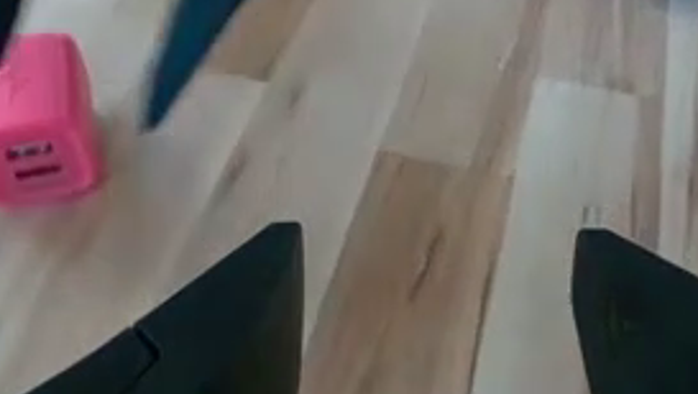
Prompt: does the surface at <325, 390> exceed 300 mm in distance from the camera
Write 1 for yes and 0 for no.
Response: 0

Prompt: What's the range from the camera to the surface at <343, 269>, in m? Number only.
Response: 0.237

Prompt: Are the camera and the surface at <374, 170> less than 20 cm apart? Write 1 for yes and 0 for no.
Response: 0

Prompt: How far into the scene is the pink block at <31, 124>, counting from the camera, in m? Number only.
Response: 0.227

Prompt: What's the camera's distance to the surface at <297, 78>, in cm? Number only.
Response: 28.6

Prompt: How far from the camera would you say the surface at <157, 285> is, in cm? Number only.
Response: 23.4

